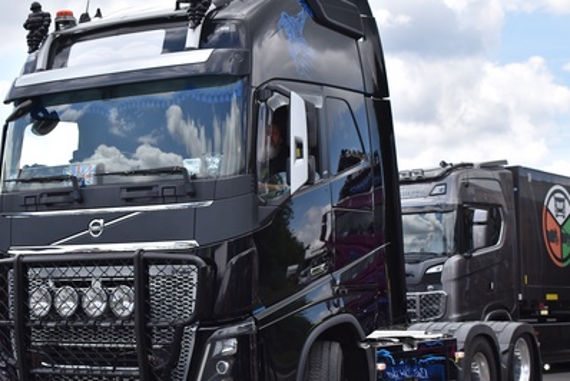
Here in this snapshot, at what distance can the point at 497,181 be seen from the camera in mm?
16309

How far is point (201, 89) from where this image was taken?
8.05 metres

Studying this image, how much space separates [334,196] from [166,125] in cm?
152

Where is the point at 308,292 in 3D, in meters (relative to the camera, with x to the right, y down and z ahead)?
(0.18, 0.78, 8.27)

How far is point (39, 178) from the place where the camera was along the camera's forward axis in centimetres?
840

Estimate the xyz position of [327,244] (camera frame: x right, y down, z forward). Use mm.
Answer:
(331, 421, 8565)

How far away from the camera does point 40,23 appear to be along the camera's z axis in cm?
915

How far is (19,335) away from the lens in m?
8.05

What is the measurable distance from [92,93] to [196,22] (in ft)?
3.30

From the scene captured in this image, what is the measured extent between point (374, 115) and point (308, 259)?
6.21 ft

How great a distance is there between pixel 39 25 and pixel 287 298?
321cm

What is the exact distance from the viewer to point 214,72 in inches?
312

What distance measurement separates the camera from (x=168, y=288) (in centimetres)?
765

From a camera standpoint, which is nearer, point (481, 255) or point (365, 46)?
point (365, 46)

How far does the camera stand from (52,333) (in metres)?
8.00

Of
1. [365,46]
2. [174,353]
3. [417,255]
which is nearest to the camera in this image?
[174,353]

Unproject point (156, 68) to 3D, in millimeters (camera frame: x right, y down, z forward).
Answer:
(-961, -917, 8179)

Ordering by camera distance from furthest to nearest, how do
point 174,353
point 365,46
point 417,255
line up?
point 417,255 > point 365,46 > point 174,353

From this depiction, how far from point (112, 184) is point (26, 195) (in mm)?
812

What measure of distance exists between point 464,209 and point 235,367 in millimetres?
8126

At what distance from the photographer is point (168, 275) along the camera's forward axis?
25.1 ft

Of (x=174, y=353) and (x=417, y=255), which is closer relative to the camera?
(x=174, y=353)
